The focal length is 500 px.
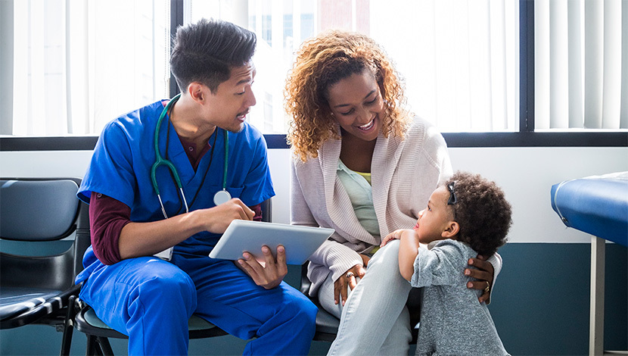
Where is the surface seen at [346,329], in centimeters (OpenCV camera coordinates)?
(8, 37, 122)

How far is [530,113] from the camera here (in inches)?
79.4

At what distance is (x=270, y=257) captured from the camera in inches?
50.7

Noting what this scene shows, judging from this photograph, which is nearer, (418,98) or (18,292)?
(18,292)

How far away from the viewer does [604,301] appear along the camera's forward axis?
1981 millimetres

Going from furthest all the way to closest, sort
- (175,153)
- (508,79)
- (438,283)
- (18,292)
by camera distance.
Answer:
(508,79) > (18,292) > (175,153) > (438,283)

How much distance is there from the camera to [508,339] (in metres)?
2.01

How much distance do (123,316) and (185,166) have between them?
452mm

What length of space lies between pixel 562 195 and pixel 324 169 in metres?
0.83

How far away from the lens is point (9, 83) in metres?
2.23

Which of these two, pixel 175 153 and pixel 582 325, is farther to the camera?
pixel 582 325

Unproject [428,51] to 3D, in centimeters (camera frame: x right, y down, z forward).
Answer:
(48, -52, 205)

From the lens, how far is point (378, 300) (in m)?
1.21

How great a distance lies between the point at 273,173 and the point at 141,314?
1011 millimetres

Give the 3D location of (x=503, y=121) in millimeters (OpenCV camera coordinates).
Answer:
(786, -234, 2055)

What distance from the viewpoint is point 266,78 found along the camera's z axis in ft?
6.93

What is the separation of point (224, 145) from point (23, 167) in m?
1.18

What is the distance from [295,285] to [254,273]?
749mm

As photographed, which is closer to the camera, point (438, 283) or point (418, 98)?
point (438, 283)

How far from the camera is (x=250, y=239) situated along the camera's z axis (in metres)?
1.20

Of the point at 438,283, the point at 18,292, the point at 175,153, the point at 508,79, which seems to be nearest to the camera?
the point at 438,283

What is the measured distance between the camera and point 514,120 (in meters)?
2.08

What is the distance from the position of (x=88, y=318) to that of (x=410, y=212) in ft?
3.19
